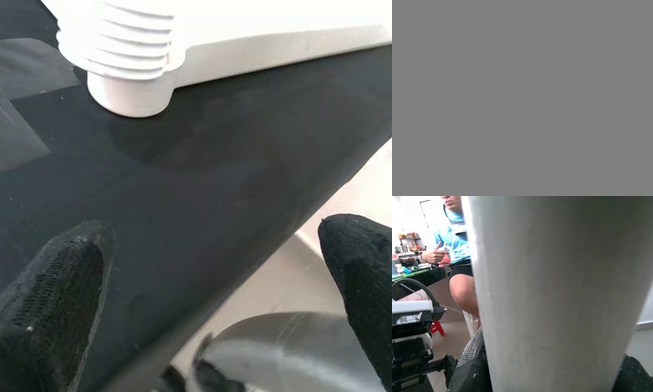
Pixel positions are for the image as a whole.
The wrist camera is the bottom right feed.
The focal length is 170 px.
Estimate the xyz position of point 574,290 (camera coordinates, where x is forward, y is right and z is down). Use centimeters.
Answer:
(4.4, 1.4, 0.0)

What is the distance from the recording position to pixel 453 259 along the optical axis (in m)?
1.081

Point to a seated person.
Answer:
(453, 244)

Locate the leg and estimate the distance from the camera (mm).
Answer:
(555, 294), 45 mm

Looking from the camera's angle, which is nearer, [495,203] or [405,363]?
[495,203]

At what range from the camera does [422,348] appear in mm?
187

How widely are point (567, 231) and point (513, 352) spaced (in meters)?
0.041

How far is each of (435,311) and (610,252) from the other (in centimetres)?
18.5

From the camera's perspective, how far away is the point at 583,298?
45mm

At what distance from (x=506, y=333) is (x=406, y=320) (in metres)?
0.145

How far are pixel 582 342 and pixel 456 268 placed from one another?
1.093m

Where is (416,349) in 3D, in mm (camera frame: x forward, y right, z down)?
(184, -117, 64)

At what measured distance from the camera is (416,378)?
7.40 inches

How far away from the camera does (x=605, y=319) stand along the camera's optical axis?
48mm

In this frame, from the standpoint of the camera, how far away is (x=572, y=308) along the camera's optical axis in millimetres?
46

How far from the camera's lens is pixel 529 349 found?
0.054 meters

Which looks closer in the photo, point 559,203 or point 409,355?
point 559,203

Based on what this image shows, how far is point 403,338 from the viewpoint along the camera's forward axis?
0.177 m
